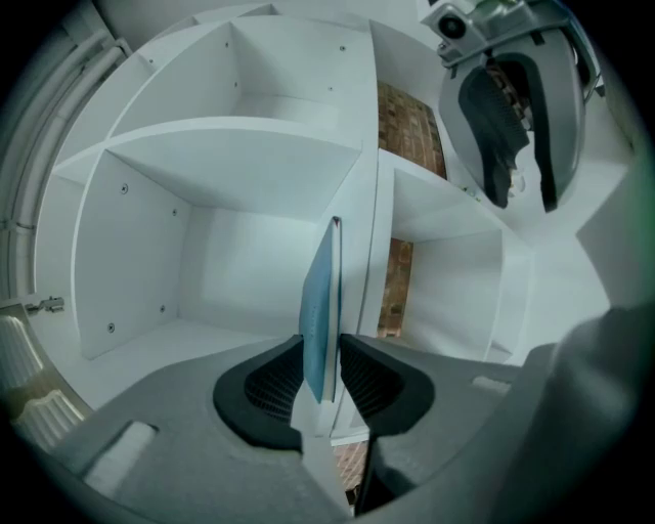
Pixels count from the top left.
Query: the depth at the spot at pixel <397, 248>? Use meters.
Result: 0.475 m
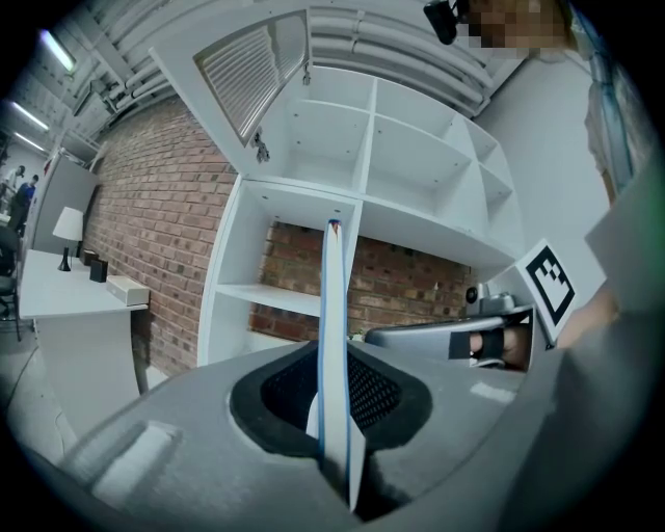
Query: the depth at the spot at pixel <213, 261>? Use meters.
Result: 0.291 m
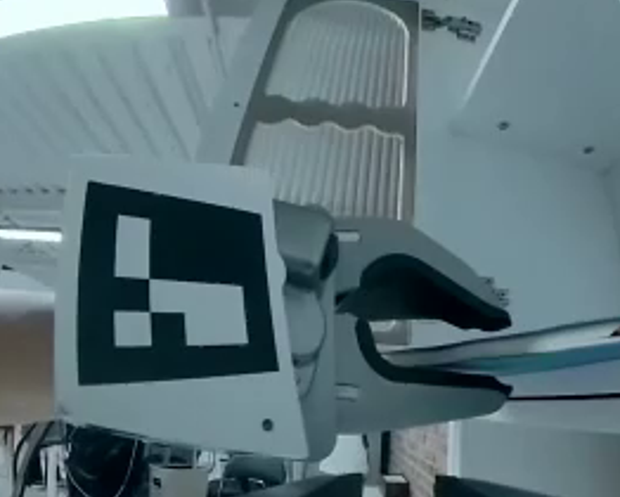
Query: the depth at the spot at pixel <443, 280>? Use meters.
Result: 0.172 m
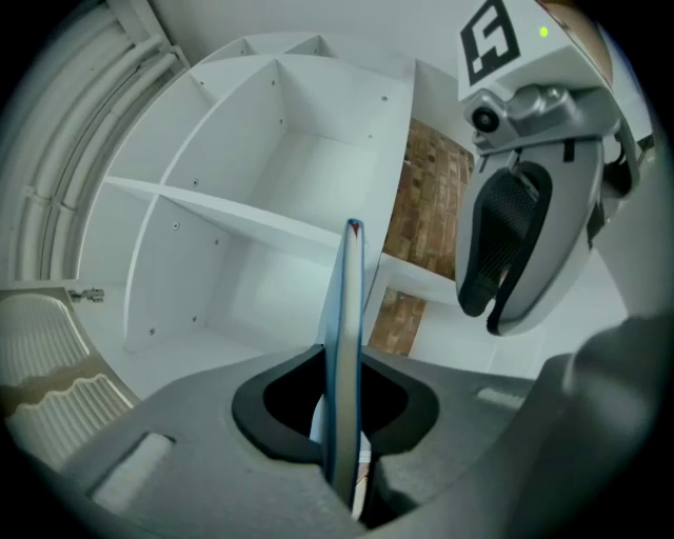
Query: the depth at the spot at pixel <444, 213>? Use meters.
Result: 0.544 m
